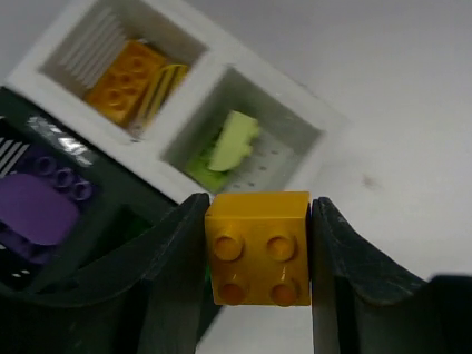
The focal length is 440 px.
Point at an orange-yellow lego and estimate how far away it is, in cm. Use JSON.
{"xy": [257, 248], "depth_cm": 12.8}
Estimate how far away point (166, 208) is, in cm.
26.5
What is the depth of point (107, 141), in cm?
26.3
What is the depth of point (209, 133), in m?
0.33
